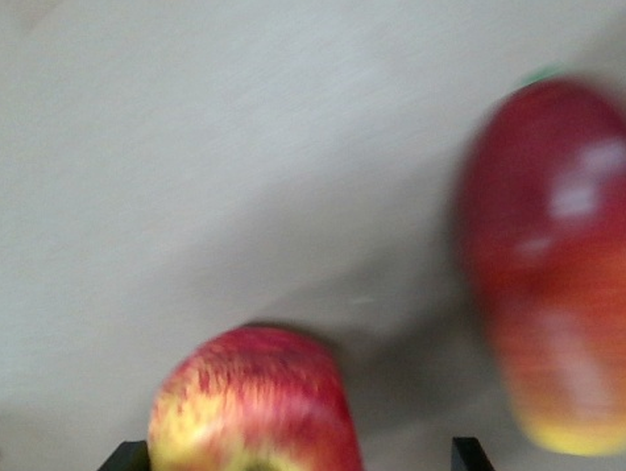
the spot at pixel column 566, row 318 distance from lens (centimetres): 13.7
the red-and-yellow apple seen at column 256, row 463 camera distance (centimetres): 14.8
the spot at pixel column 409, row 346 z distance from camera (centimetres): 19.4
